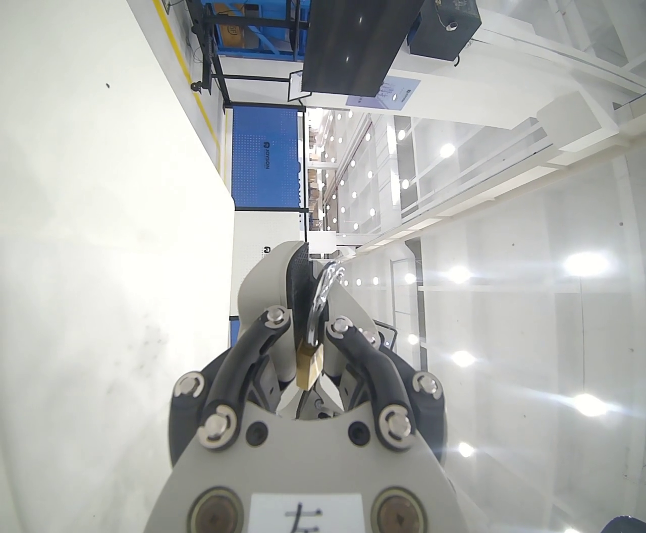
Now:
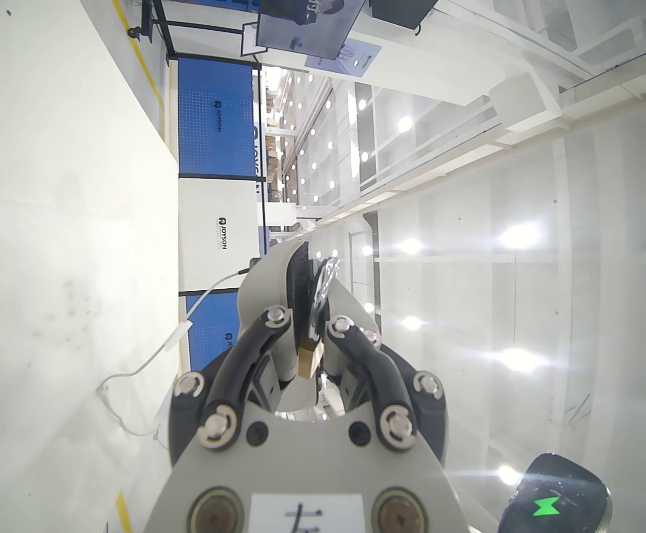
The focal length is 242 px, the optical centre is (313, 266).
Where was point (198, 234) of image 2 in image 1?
[245, 262]
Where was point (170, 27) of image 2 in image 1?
[227, 80]
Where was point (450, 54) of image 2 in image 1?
[492, 80]
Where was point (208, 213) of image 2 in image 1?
[254, 242]
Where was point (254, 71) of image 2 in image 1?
[299, 113]
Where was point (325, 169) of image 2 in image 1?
[365, 197]
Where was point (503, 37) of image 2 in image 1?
[547, 59]
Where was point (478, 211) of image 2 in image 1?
[534, 236]
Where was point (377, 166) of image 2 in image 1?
[418, 193]
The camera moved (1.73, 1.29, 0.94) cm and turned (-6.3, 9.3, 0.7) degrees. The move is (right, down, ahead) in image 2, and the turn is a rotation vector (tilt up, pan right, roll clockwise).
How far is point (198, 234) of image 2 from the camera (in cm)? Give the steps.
In image 1: (245, 262)
Lens distortion: small
Without the rotation = (245, 262) rotated by (6.3, -9.3, -0.7) degrees = (199, 235)
Parallax in x = 199 − 198 = 1 px, too small to triangulate
Depth by eye ≈ 303.5 cm
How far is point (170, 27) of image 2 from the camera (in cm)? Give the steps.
In image 1: (227, 80)
Lens distortion: too large to triangulate
Depth by eye ≈ 236.7 cm
